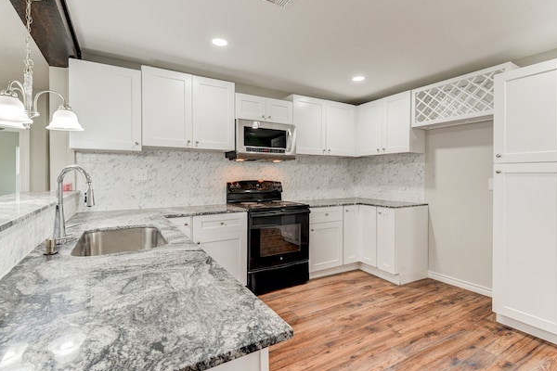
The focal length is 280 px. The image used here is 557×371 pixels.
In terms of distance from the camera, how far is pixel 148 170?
2996 millimetres

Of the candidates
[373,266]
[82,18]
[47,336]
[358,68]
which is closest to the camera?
[47,336]

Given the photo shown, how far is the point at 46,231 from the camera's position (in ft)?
5.02

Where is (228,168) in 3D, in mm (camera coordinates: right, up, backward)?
(-631, 219, -3470)

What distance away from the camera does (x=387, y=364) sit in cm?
192

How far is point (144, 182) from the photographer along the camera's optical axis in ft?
9.75

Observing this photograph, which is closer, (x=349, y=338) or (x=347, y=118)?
(x=349, y=338)

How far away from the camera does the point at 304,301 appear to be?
2.85 metres

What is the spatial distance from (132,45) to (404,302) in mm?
3611

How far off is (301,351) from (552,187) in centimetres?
223

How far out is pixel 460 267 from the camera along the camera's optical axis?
10.8 ft

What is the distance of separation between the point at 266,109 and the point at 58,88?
2104 mm

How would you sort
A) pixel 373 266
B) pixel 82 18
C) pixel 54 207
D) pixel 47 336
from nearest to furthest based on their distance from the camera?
pixel 47 336
pixel 54 207
pixel 82 18
pixel 373 266

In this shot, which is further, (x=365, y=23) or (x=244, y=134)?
(x=244, y=134)

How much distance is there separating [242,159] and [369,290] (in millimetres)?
2115

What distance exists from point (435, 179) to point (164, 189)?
3.27 meters

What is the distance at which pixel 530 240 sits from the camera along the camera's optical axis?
7.32 feet

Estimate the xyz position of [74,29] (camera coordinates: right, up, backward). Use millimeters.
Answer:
(-1636, 1255, -2153)

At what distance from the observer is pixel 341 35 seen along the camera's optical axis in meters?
2.30

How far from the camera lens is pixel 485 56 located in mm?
2657

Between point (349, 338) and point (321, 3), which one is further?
point (349, 338)

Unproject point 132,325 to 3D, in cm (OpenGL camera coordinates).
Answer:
(-36, -35, -69)

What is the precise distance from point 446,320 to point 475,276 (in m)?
0.97
